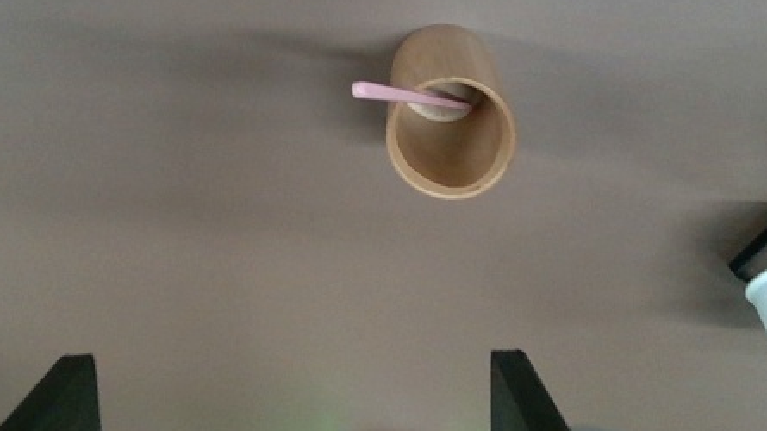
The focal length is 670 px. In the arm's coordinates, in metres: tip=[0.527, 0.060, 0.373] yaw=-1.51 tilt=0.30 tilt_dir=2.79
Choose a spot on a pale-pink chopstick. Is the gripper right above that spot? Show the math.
Pale-pink chopstick: at (366, 90)
Where the gripper would land: (383, 8)
Offset right in the picture ~ -0.003 m
Offset up in the picture ~ -0.018 m
Picture right, in the arm's axes = (cos(yaw), sin(yaw)) = (cos(-1.51), sin(-1.51)) = (0.061, -0.998)
Picture up, in the arm's axes = (-sin(yaw), cos(yaw)) = (0.998, 0.061)
Move = offset right * picture right + offset up * picture up = -0.003 * (0.061, -0.998) + (-0.018) * (0.998, 0.061) = (-0.018, 0.002) m
Target = tip + move = (0.527, 0.060) + (-0.018, 0.002) = (0.509, 0.062) m
Length of the move = sqrt((-0.018)**2 + 0.002**2) = 0.018 m
Lined up (within 0.02 m)? 0.018 < 0.02, so yes
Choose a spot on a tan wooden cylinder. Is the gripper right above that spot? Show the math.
Tan wooden cylinder: at (450, 159)
Where the gripper would land: (383, 8)
Offset right in the picture ~ 0.052 m
Offset up in the picture ~ -0.085 m
Picture right, in the arm's axes = (cos(yaw), sin(yaw)) = (cos(-1.51), sin(-1.51)) = (0.061, -0.998)
Picture up, in the arm's axes = (-sin(yaw), cos(yaw)) = (0.998, 0.061)
Move = offset right * picture right + offset up * picture up = 0.052 * (0.061, -0.998) + (-0.085) * (0.998, 0.061) = (-0.082, -0.057) m
Target = tip + move = (0.527, 0.060) + (-0.082, -0.057) = (0.445, 0.003) m
Length of the move = sqrt((-0.082)**2 + (-0.057)**2) = 0.100 m
Lined up (within 0.02 m)? 0.100 >= 0.02, so no
